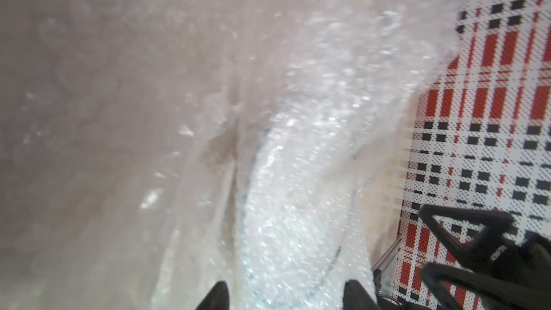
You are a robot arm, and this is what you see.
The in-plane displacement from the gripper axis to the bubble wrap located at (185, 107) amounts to 6cm to the left and 6cm up.
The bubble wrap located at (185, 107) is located 10cm from the end effector's fingertips.
